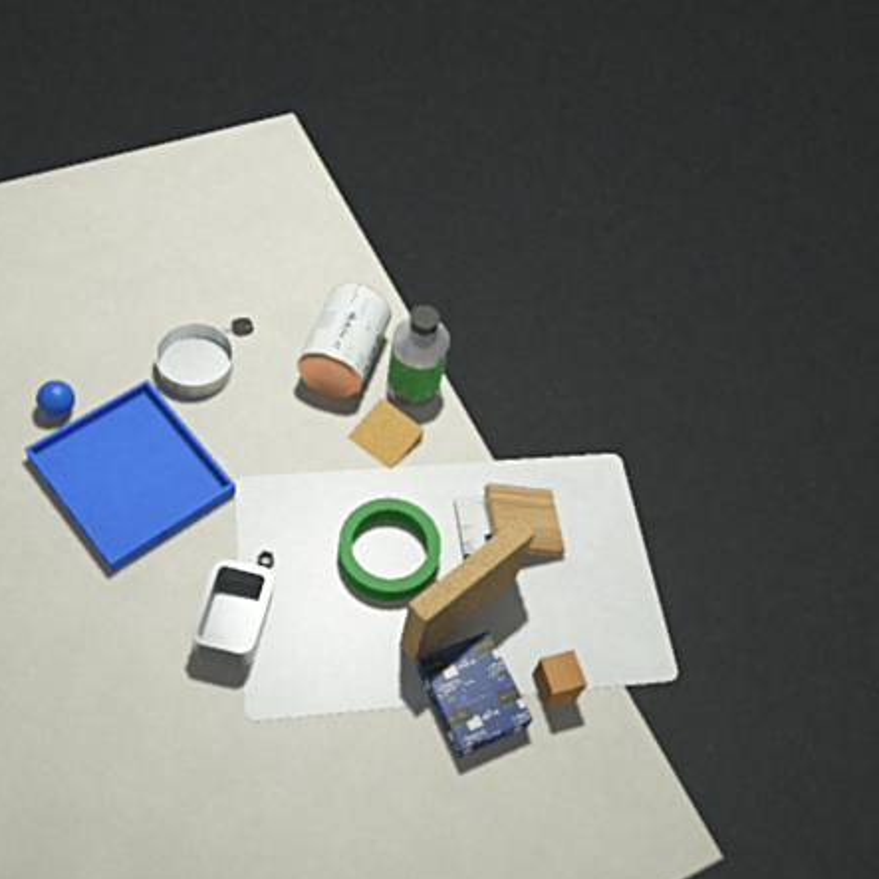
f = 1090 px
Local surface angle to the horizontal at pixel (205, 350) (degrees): 1 deg
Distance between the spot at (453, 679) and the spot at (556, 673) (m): 0.095 meters
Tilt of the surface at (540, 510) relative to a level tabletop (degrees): 19 deg
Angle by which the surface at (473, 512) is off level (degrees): 0 deg
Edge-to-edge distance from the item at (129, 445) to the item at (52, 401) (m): 0.013 meters
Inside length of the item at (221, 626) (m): 0.075 meters
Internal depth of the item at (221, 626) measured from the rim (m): 0.034 meters
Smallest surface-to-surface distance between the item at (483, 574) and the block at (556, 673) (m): 0.081 meters
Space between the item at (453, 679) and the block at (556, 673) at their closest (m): 0.022 meters
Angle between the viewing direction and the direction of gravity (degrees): 33 deg
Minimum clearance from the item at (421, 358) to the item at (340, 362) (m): 0.016 meters
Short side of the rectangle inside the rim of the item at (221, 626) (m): 0.048 meters
